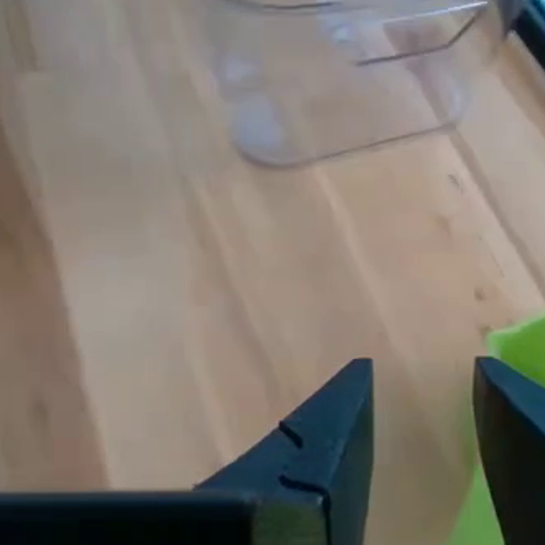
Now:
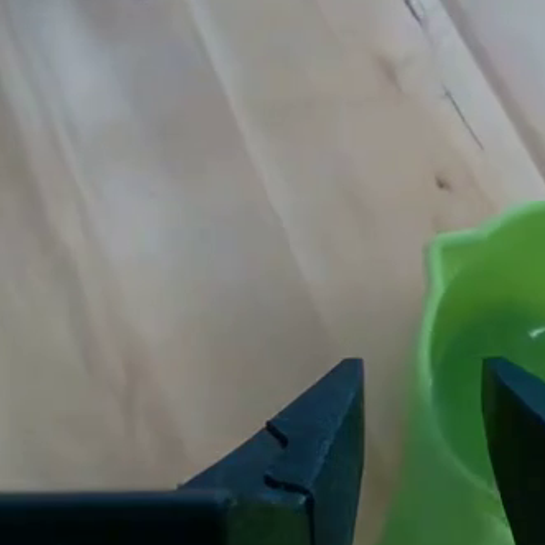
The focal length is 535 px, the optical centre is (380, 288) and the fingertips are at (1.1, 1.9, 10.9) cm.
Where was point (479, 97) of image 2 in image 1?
[499, 240]
